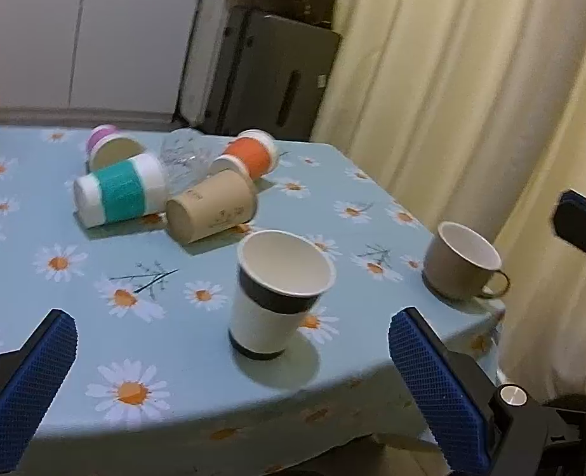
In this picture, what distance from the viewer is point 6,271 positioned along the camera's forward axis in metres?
0.288

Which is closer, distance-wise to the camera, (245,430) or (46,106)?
(245,430)

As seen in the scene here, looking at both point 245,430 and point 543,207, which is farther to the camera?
point 543,207

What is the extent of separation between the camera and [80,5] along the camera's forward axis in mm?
1203

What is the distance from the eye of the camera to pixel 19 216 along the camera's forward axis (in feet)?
1.145

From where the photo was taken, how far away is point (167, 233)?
1.374 feet

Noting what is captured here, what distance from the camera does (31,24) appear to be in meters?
1.134

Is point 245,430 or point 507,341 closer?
point 245,430

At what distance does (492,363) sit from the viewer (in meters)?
0.509

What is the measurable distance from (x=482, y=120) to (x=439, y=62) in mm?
237

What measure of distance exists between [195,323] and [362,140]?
45.05 inches

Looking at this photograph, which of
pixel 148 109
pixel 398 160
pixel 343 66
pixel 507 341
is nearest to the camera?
pixel 507 341

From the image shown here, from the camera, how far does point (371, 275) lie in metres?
0.481

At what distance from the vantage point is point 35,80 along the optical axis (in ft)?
4.237

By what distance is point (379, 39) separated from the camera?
48.39 inches

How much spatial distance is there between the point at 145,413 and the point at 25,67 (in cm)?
162.0

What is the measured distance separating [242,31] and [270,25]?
136mm

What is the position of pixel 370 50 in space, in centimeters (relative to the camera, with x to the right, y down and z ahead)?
(29.4, -65.5, 126.8)

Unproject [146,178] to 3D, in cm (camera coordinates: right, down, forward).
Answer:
(-15.2, -6.2, 38.6)

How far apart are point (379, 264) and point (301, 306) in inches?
9.89

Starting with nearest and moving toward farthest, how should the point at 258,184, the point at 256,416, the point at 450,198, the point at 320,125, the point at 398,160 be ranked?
the point at 256,416 < the point at 258,184 < the point at 450,198 < the point at 398,160 < the point at 320,125

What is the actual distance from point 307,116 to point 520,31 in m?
0.882

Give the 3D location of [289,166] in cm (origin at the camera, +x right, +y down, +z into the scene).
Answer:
(-0.5, -12.3, 67.0)
